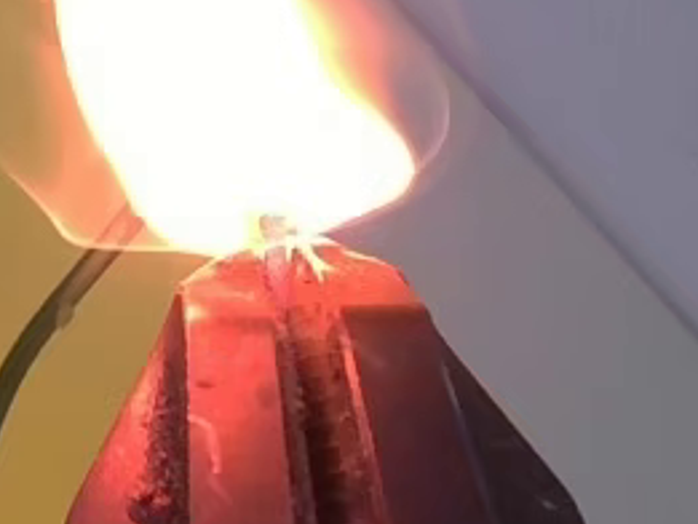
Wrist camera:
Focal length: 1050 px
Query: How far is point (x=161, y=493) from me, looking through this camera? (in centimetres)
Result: 6.7 centimetres
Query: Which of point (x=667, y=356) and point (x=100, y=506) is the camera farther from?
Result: point (x=667, y=356)
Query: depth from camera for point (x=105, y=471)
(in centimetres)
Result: 6.9 centimetres
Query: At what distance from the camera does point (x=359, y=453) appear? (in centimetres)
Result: 7.1 centimetres
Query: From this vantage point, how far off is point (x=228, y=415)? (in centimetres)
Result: 7.1 centimetres
